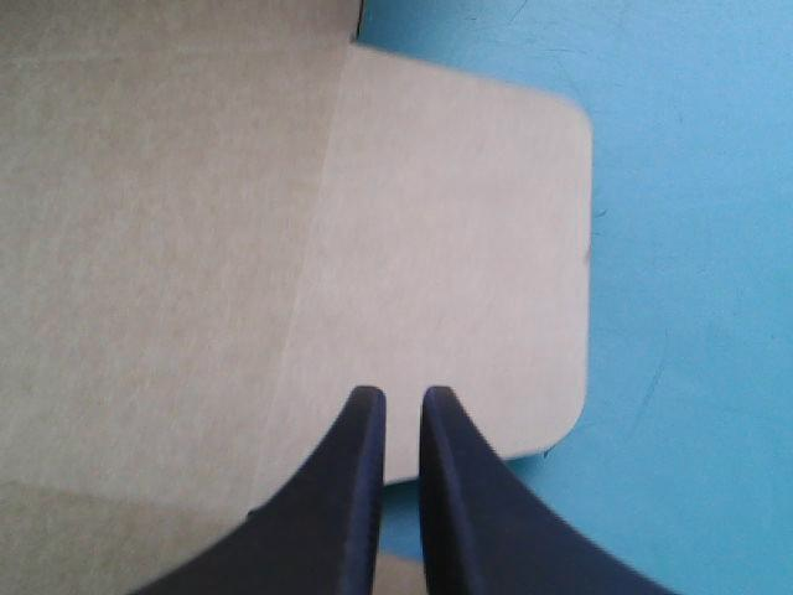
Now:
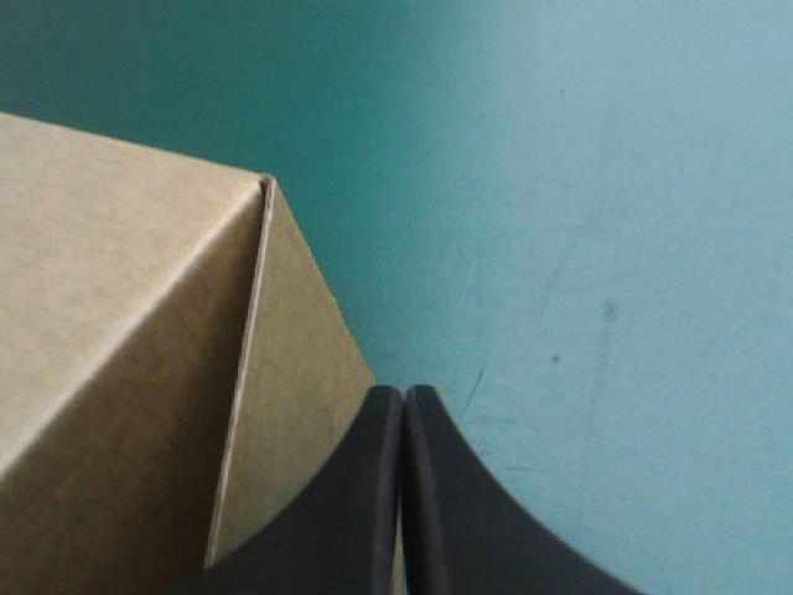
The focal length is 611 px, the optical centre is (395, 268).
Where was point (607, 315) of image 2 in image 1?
out of view
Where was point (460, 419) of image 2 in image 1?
[506, 15]
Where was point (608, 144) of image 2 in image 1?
out of view
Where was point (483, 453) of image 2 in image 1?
[527, 34]
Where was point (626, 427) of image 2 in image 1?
[648, 21]
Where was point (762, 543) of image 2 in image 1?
[757, 87]
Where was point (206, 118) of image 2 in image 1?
out of view
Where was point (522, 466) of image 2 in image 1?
[560, 42]
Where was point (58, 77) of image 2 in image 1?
out of view
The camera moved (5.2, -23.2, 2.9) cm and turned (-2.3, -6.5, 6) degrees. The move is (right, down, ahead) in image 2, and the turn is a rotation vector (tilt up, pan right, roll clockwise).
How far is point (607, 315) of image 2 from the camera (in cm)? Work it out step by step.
In image 1: out of view, so can't triangulate
Depth: about 30.5 cm
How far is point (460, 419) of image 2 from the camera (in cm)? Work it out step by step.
In image 1: (506, 15)
Lens distortion: small
Without the rotation = (506, 15) rotated by (2.3, 6.5, -6) degrees = (552, -36)
Disparity in y = -36 - 419 = -455 px
Pixels from centre = -36 - 268 = -304 px
Depth = (focal length * move down - pixels from centre * move ahead) / disparity = (611 * (-23.2) - (-304) * 2.9) / (-455) = (-14175.2 - (-881.6)) / (-455) = -13293.6 / (-455) = 29.2 cm
